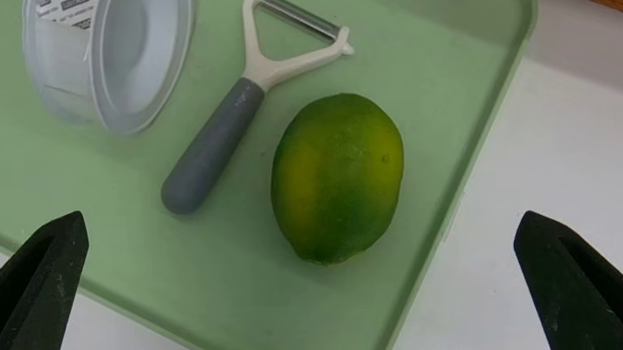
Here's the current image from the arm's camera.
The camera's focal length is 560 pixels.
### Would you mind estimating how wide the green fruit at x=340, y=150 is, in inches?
2.4 inches

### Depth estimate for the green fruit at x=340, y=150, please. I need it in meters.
0.254 meters

